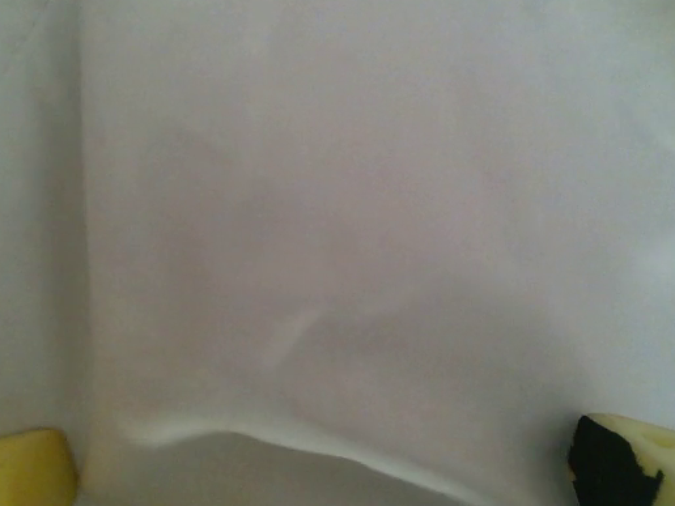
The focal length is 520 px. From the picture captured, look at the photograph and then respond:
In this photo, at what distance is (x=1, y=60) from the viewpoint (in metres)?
0.088

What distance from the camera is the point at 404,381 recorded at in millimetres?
118

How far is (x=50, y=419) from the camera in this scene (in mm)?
93

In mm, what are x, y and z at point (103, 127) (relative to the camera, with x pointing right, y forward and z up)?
(-44, 95, 24)

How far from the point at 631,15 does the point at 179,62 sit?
0.121 metres

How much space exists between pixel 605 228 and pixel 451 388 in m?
0.056

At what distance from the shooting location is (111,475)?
9.7 centimetres

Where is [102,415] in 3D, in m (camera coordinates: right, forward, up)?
(-0.045, 0.096, -0.031)

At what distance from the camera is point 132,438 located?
98 millimetres

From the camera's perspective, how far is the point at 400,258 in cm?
11.8

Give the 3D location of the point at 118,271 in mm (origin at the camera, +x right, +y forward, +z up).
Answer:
(-42, 96, -4)

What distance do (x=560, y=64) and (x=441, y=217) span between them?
0.053m

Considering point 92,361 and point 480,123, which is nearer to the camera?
point 92,361

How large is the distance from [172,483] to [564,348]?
93mm

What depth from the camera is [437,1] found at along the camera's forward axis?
0.120 m

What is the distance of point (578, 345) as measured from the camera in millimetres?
124

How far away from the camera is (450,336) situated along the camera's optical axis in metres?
0.122

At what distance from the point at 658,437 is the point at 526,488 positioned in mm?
45

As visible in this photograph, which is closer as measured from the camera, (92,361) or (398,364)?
(92,361)

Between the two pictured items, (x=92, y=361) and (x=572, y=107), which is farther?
(x=572, y=107)

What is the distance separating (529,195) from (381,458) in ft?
0.238
